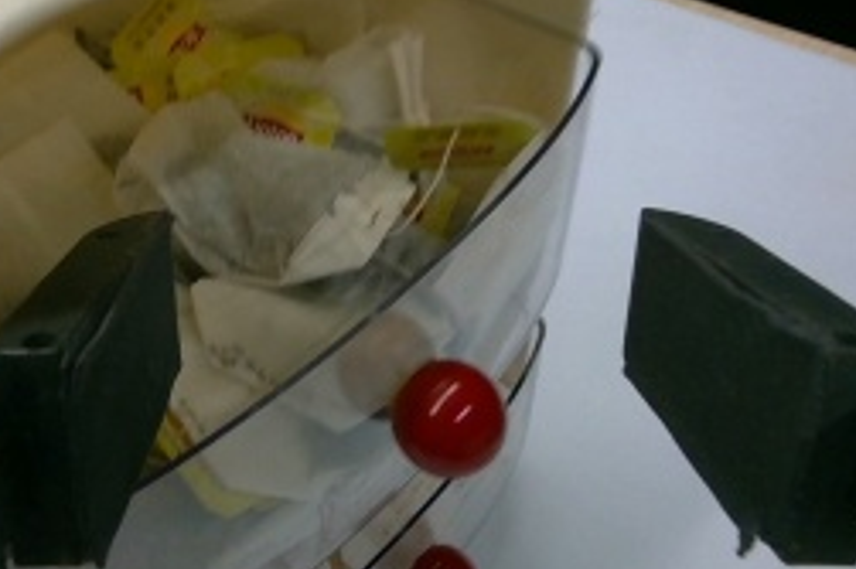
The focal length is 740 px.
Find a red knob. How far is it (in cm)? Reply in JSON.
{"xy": [448, 413], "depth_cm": 10.2}
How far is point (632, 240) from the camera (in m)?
0.309
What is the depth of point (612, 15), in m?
0.425
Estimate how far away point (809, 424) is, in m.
0.067
